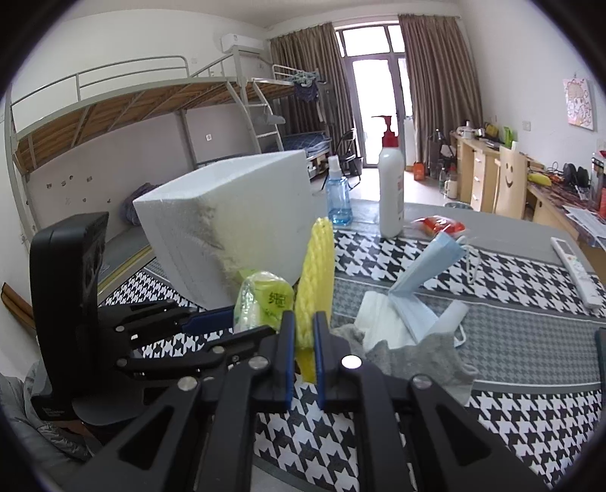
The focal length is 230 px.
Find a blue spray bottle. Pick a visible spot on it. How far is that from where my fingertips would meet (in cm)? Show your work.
Where the fingertips would meet: at (305, 322), depth ≈ 12.9 cm
Blue spray bottle: at (338, 193), depth ≈ 40.9 cm
Ahead = object depth − fingertip depth = 40.9 − 12.9 = 28.0 cm
Right of the fingertips ≈ 6.3 cm
Down from the fingertips ≈ -15.4 cm
Total distance = √(ahead² + right² + down²) = √(28.0² + 6.3² + (-15.4)²) = 32.6 cm
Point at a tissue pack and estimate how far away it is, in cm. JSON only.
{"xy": [265, 299], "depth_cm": 18.1}
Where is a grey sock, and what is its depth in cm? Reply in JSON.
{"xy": [413, 360], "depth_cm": 15.8}
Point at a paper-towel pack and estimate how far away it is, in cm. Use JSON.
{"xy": [235, 227], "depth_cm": 20.1}
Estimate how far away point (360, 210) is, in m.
0.477
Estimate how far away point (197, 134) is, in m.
2.346
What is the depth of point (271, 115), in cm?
186.5
